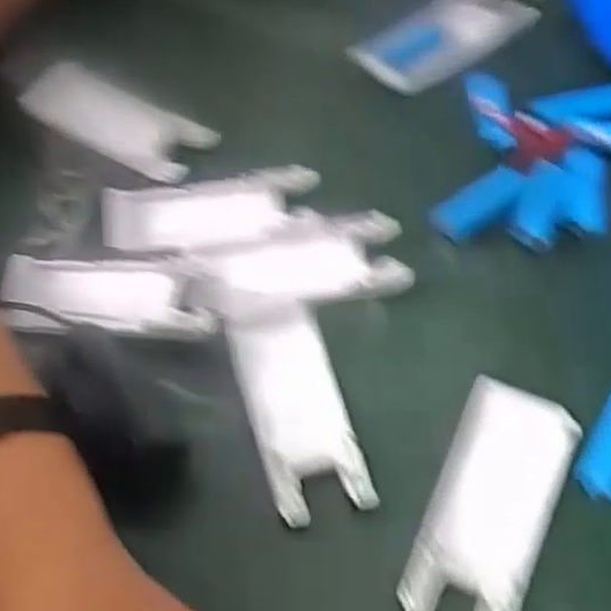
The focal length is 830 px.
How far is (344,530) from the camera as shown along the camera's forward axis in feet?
1.128

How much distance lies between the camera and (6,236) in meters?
0.428

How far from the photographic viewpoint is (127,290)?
15.72 inches

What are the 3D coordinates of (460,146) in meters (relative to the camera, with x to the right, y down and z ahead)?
(0.085, -0.088, 0.458)

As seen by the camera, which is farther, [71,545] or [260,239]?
[260,239]

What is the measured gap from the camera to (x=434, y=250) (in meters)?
0.419

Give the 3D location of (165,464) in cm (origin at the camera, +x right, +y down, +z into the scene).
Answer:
(-6.2, 7.1, 36.5)

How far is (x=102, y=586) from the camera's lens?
0.284 meters

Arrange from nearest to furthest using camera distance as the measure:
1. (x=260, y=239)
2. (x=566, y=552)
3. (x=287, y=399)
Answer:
(x=566, y=552)
(x=287, y=399)
(x=260, y=239)

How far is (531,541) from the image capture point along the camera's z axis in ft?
1.125

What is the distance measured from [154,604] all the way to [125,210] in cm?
21.3

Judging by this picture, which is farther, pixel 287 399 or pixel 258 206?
pixel 258 206

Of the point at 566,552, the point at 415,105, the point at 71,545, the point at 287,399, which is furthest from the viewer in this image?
the point at 415,105

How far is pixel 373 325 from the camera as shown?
0.423 m

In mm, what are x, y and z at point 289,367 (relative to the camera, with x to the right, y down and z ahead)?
(-8, 29, 388)

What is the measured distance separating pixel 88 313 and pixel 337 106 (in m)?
0.203

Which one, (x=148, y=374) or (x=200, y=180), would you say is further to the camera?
(x=200, y=180)

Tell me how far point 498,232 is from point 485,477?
0.434 ft

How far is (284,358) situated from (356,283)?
52 millimetres

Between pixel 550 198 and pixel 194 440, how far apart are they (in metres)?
0.216

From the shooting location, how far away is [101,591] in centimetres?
28.3

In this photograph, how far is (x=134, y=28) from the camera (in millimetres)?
524

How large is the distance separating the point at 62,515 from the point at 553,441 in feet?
0.665
